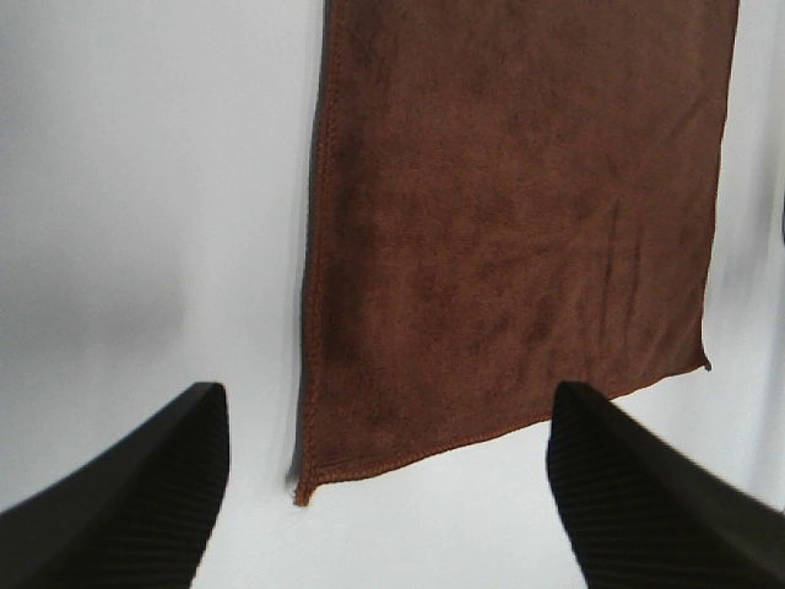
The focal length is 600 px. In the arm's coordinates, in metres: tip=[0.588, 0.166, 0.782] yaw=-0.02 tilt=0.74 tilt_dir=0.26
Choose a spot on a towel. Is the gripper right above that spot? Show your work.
Towel: pixel (515, 220)
Going straight down, the gripper lands at: (239, 352)
Error right in the image ~ 0.130 m
Error up in the image ~ 0.029 m
Image right, in the arm's axes = (cos(yaw), sin(yaw)) = (cos(-0.02), sin(-0.02)) = (1.000, -0.020)
Image up, in the arm's axes = (-sin(yaw), cos(yaw)) = (0.020, 1.000)
Move = error right * image right + error up * image up = 0.130 * (1.000, -0.020) + 0.029 * (0.020, 1.000) = (0.131, 0.026) m
Target = tip + move = (0.588, 0.166) + (0.131, 0.026) = (0.719, 0.192) m
Length of the move = sqrt(0.131**2 + 0.026**2) = 0.134 m
Lined up (within 0.02 m)? 0.134 >= 0.02, so no
